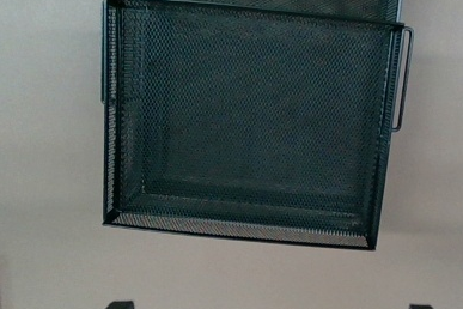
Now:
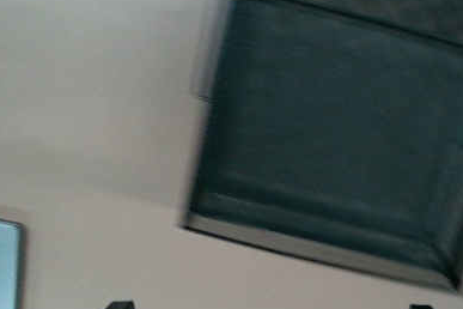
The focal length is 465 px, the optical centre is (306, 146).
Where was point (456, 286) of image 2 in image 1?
[373, 245]
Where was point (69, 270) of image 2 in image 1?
[38, 289]
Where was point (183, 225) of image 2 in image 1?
[105, 221]
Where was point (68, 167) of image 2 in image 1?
[21, 191]
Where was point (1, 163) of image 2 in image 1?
out of view
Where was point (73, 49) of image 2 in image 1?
[8, 82]
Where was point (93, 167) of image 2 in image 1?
[44, 188]
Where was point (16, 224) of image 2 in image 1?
out of view
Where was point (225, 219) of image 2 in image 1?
[148, 213]
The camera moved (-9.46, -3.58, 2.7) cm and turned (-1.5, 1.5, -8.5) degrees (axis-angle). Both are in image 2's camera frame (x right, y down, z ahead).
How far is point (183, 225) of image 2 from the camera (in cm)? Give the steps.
Match in image 1: (105, 221)
Lens distortion: small
With the camera's turn undone = (105, 221) rotated by (1.5, -1.5, 8.5) degrees = (83, 178)
Shift in x = 83 − 183 = -100 px
Pixels from centre = 83 − 306 = -223 px
Depth = (focal length × move right − pixels from centre × move ahead) ÷ shift = (465 × (-9.46) − (-223) × 2.7) ÷ (-100) = (-4398.9 − (-602.1)) ÷ (-100) = -3796.8 ÷ (-100) = 38.0 cm
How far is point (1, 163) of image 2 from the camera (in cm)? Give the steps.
Match in image 1: out of view, so can't triangulate
Depth ≈ 52.9 cm
